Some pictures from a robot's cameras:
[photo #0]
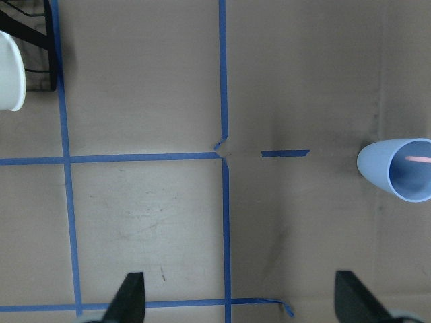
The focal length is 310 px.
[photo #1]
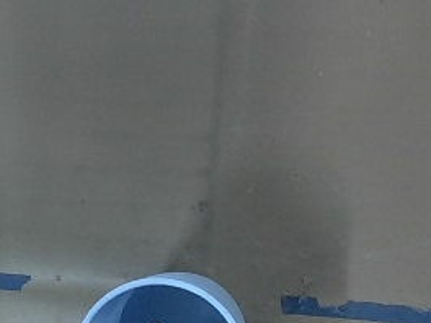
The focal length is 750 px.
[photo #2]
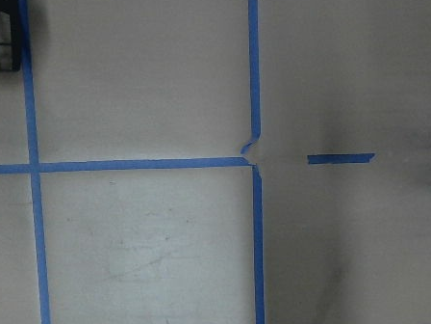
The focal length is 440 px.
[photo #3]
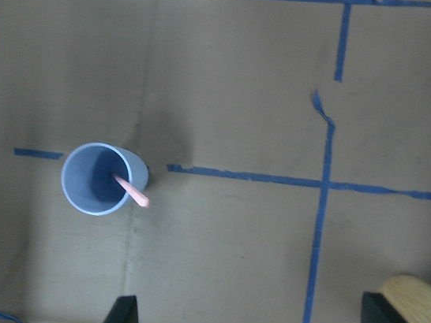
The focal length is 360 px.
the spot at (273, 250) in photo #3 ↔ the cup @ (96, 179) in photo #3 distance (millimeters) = 245
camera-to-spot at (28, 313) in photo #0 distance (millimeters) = 499
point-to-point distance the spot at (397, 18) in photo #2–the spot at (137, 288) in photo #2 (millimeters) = 409
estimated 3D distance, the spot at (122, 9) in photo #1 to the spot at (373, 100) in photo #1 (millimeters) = 147
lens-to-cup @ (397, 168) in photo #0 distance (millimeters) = 465
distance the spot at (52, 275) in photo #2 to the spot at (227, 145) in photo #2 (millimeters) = 242
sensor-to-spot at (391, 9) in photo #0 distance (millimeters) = 455
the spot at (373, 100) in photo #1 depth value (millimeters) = 419
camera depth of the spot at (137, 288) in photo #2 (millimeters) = 503
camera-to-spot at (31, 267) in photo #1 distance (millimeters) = 438
